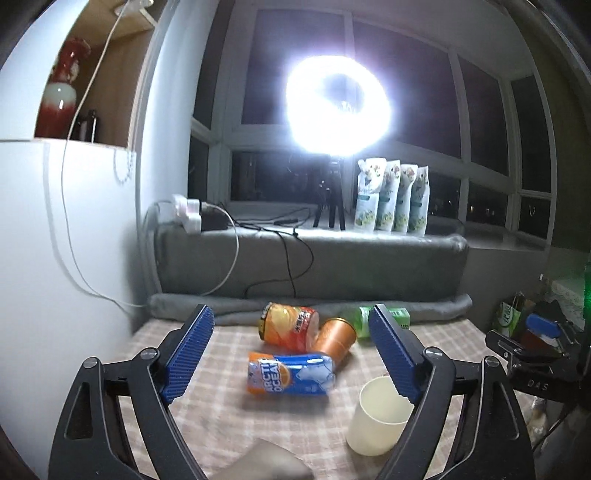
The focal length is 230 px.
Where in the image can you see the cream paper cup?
[378,417]

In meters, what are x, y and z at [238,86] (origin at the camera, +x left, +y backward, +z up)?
(0.290, -1.001, 0.876)

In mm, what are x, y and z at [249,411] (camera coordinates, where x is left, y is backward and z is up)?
(59, -250, -231)

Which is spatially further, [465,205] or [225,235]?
[465,205]

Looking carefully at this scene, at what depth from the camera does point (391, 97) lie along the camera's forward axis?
108.7cm

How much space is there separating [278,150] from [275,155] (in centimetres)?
4.6

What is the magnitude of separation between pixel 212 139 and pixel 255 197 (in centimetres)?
40.6

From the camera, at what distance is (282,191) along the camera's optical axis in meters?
1.234

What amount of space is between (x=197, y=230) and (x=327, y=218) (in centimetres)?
36.9

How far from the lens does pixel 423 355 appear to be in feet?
0.226

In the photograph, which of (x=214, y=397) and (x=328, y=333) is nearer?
(x=214, y=397)

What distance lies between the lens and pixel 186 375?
0.248 ft

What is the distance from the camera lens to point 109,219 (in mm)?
350

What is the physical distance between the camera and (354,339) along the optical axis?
1.231 feet

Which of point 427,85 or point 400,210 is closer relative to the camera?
point 400,210

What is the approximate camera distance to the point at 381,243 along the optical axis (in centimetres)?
48.7

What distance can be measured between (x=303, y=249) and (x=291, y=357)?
23.7 centimetres

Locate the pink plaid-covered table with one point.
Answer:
(207, 402)

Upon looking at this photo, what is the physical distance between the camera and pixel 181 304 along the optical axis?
44.3 cm

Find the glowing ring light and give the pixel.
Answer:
(338, 107)
